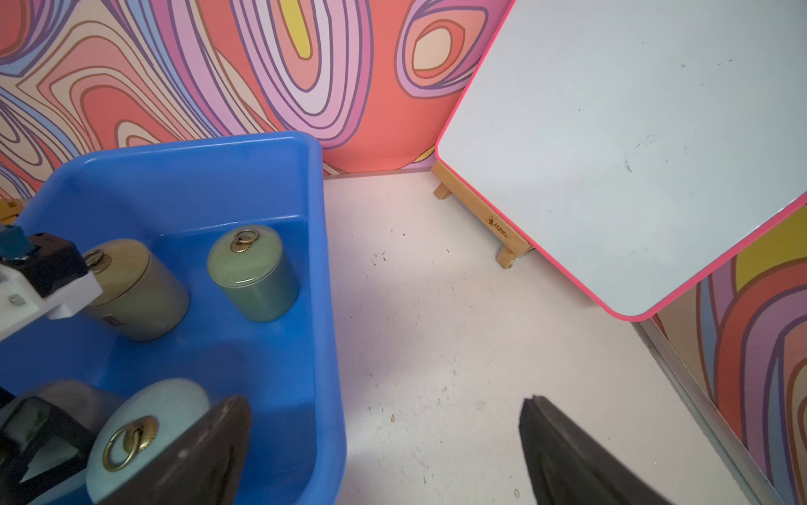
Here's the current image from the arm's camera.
- How far should the hand move laterally to line up with the tea canister seen at (141, 304)?
- 26.9 centimeters left
- distance left right from fingers to the green canister seen at (250, 270)?
- 14.9 centimeters left
- I want to know how far the tea canister seen at (141, 304) is from the camera.
- 30.3 centimeters
